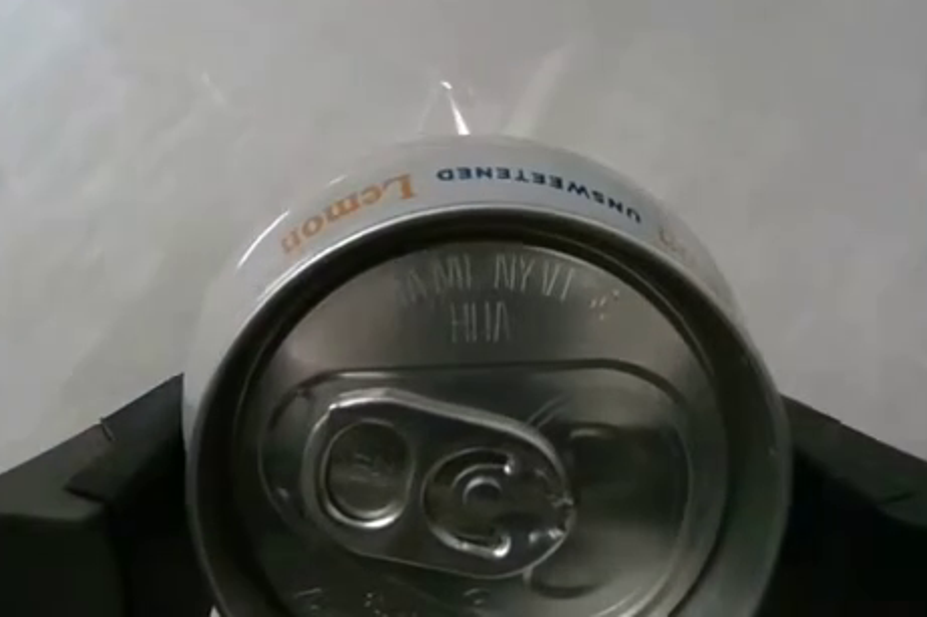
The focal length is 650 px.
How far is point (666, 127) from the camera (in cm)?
20.8
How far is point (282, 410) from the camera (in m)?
0.07
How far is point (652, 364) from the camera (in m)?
0.07
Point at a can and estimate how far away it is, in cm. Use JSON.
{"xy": [485, 429], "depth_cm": 6.8}
